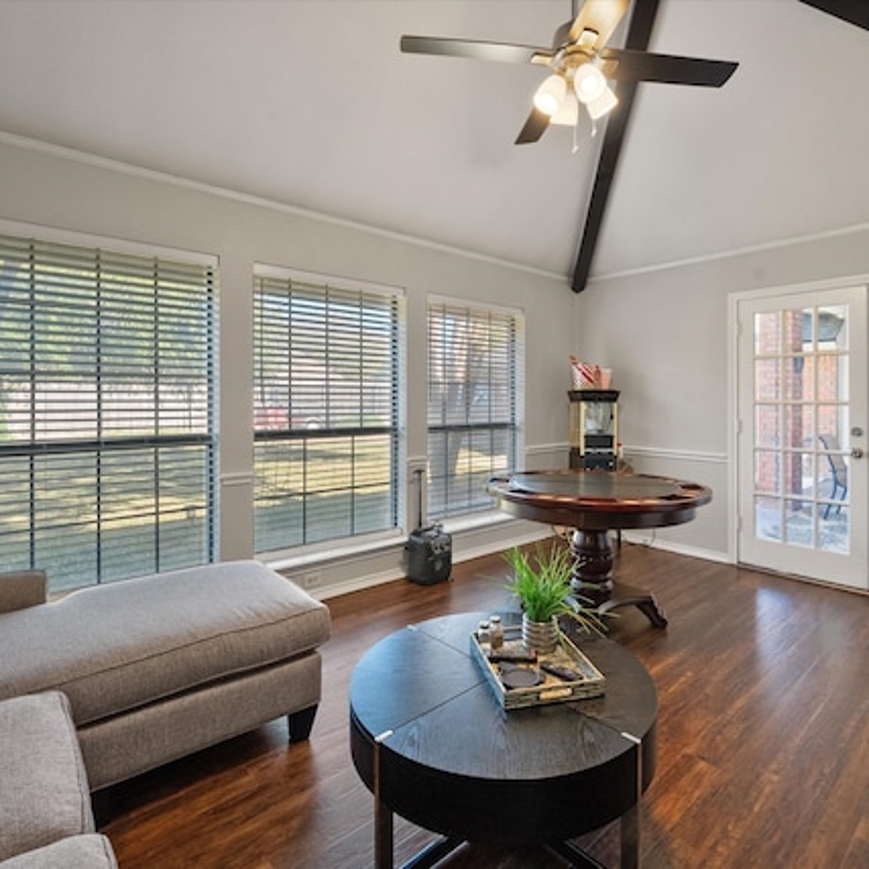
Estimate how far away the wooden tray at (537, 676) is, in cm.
150.8
